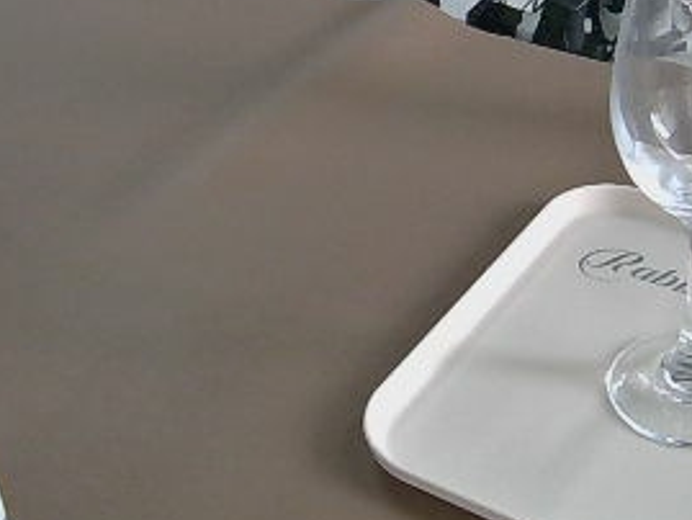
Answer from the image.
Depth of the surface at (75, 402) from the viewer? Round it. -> Around 0.54 m.
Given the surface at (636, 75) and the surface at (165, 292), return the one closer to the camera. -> The surface at (636, 75).
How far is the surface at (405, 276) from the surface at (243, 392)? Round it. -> Around 0.11 m.
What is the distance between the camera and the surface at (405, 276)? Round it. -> Around 0.59 m.
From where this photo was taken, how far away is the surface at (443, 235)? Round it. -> Around 0.61 m.
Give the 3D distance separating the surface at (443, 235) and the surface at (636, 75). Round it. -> Around 0.22 m.
